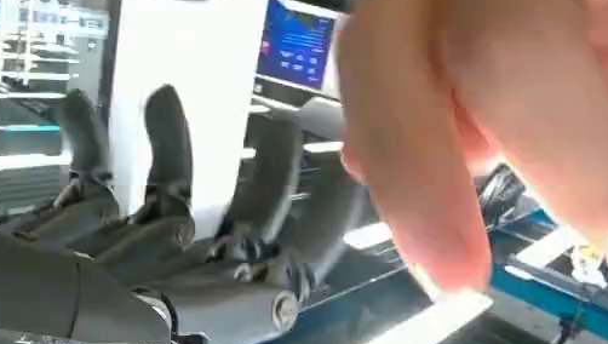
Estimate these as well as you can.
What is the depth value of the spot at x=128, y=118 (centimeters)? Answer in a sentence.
In camera coordinates, the spot at x=128, y=118 has a depth of 335.6 centimeters.
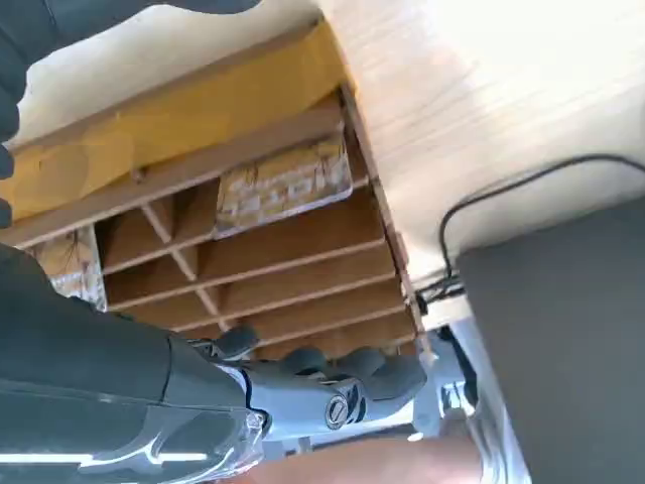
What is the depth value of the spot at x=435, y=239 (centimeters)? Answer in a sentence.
In camera coordinates, the spot at x=435, y=239 has a depth of 40.3 centimeters.
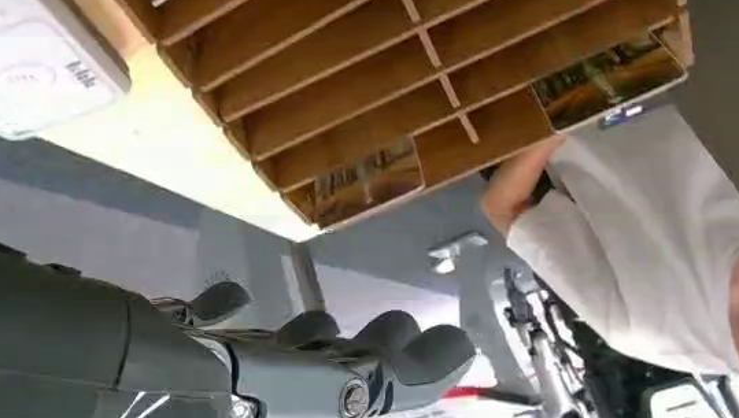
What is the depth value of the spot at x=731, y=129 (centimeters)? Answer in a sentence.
In camera coordinates, the spot at x=731, y=129 has a depth of 34.8 centimeters.
